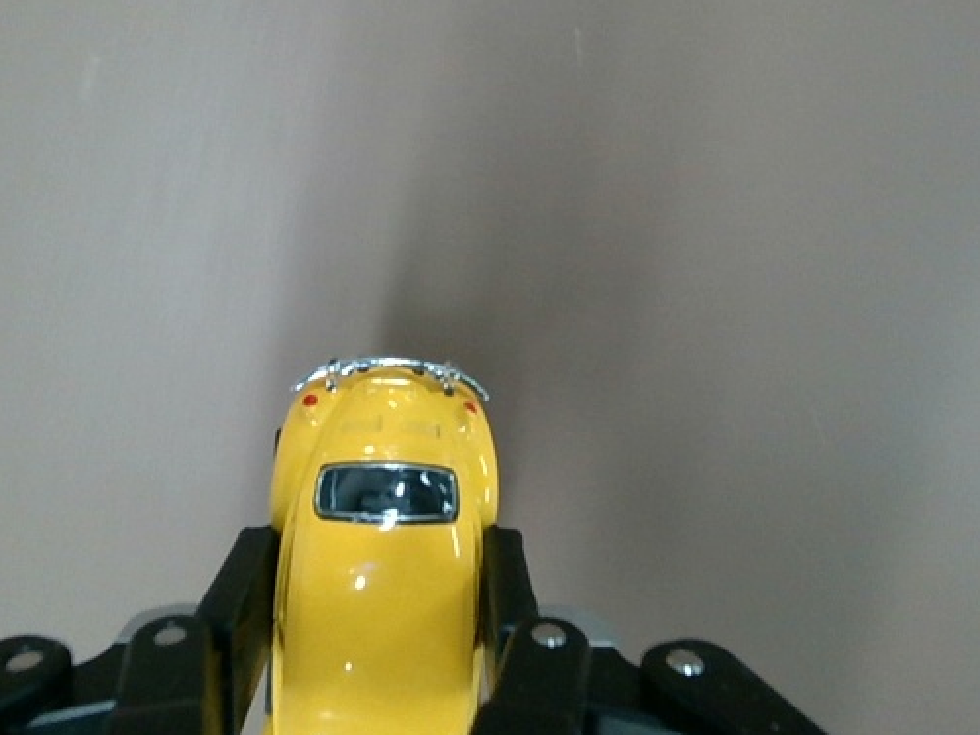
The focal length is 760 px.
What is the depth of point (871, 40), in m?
0.300
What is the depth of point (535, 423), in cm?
29.6
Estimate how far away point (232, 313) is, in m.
0.280
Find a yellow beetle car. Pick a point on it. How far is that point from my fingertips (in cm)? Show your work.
Where the fingertips would meet: pixel (378, 571), depth ≈ 16.4 cm
Yellow beetle car: pixel (387, 470), depth ≈ 14.0 cm
Forward = object depth - fingertip depth = 14.0 - 16.4 = -2.4 cm
Right of the fingertips ≈ 0.3 cm
Down from the fingertips ≈ -2.8 cm
Distance = √(forward² + right² + down²) = √((-2.4)² + 0.3² + (-2.8)²) = 3.7 cm
